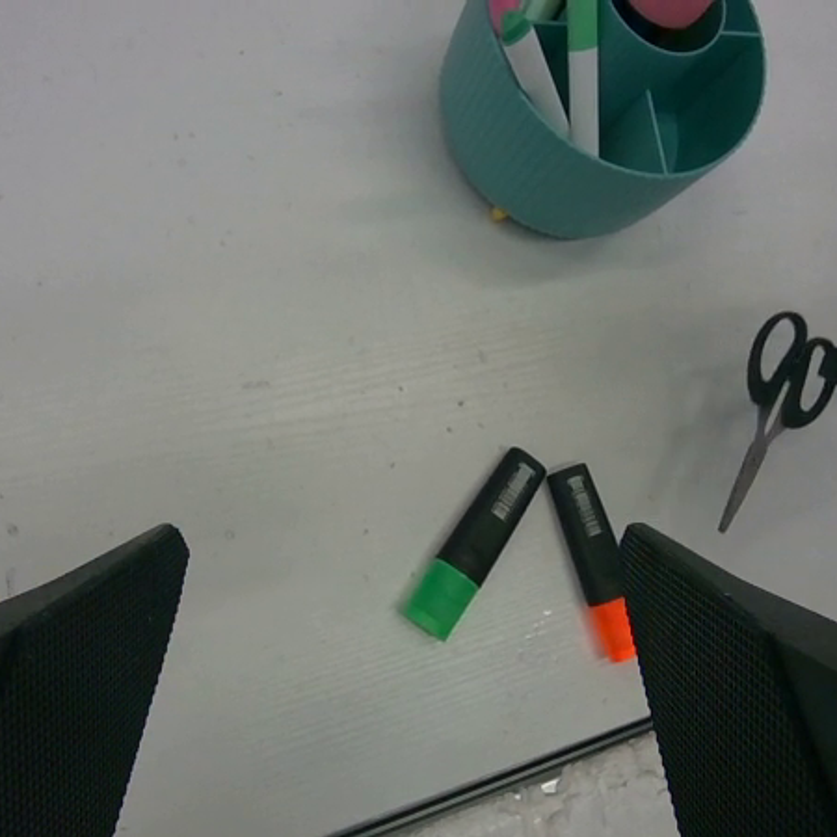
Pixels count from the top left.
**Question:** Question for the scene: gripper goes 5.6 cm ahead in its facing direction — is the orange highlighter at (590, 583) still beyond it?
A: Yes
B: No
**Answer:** A: Yes

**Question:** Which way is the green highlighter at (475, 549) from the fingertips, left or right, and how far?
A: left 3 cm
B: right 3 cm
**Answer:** B: right 3 cm

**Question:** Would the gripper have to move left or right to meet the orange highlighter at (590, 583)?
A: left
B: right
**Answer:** B: right

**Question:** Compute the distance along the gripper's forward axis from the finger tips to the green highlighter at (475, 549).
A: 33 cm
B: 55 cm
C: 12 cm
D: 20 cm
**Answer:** C: 12 cm

